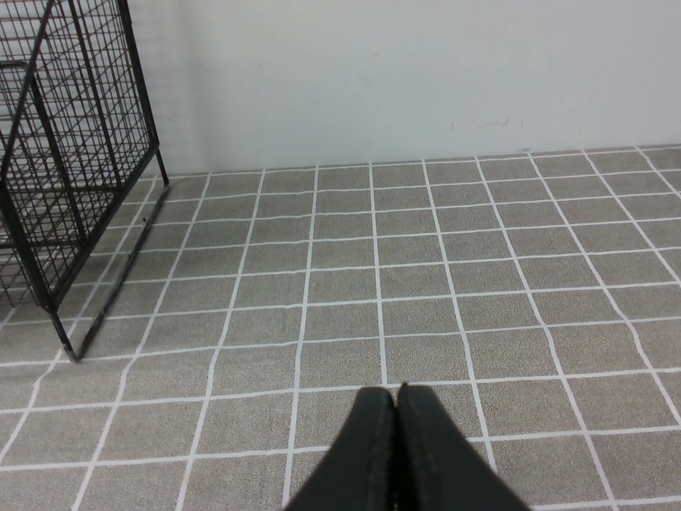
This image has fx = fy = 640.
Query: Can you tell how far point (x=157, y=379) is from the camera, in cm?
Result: About 41.9 centimeters.
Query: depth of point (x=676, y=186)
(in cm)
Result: About 58.3 centimeters.
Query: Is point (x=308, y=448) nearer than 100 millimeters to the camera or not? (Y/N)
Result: N.
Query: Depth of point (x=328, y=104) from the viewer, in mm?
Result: About 616 millimeters.
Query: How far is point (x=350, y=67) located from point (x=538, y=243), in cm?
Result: About 23.4 centimeters.
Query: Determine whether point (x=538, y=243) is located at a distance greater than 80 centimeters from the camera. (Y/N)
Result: N.
